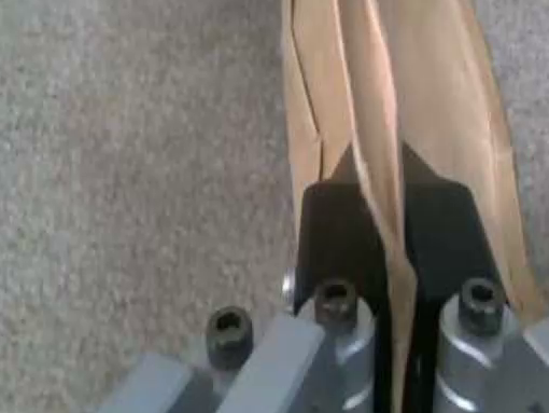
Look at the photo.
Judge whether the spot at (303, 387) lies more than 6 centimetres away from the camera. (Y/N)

Y

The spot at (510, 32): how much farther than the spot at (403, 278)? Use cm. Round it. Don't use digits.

six centimetres

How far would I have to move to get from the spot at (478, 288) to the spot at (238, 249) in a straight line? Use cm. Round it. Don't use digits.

eight centimetres

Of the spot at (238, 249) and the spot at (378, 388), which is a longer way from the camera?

the spot at (238, 249)

